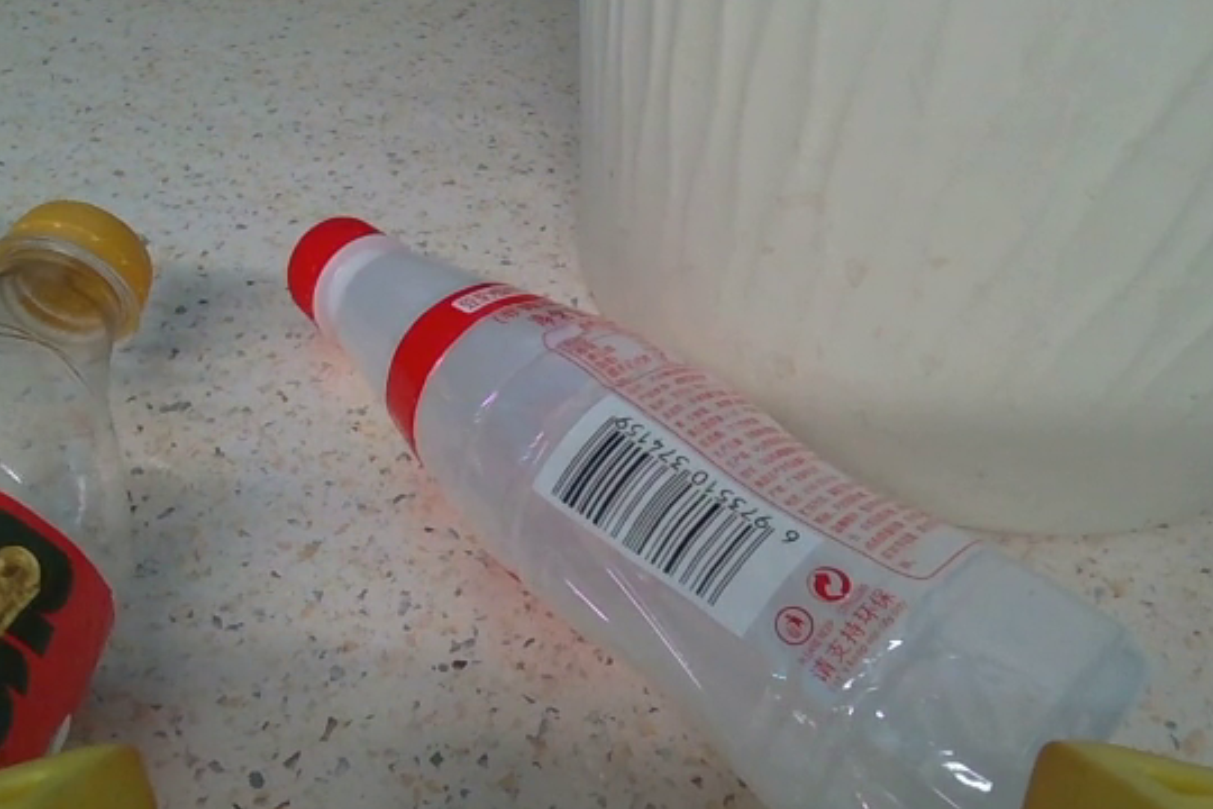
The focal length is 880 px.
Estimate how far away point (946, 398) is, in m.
0.176
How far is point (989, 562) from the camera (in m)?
0.128
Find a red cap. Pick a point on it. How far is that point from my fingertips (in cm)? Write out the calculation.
Where the fingertips would meet: pixel (586, 791), depth ≈ 9.3 cm
Red cap: pixel (333, 232), depth ≈ 22.3 cm
Forward = object depth - fingertip depth = 22.3 - 9.3 = 13.0 cm
Right of the fingertips ≈ -6.2 cm
Down from the fingertips ≈ -9.4 cm
Distance = √(forward² + right² + down²) = √(13.0² + (-6.2)² + (-9.4)²) = 17.2 cm
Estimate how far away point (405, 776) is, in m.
0.164
